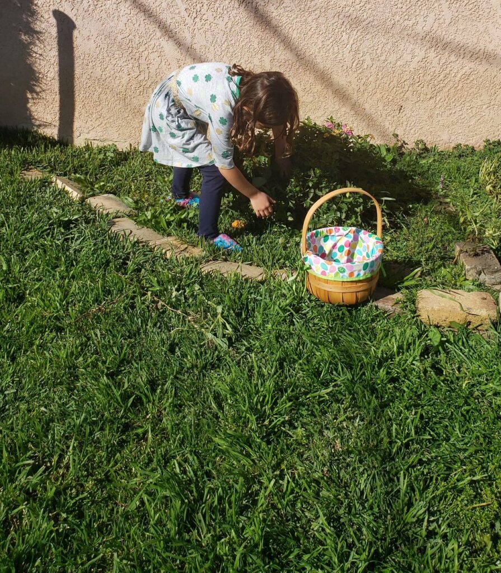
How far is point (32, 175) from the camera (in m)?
4.20
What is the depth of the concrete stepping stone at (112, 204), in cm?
383.4
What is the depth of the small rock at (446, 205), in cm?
402.3
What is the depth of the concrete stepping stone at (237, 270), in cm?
319.3
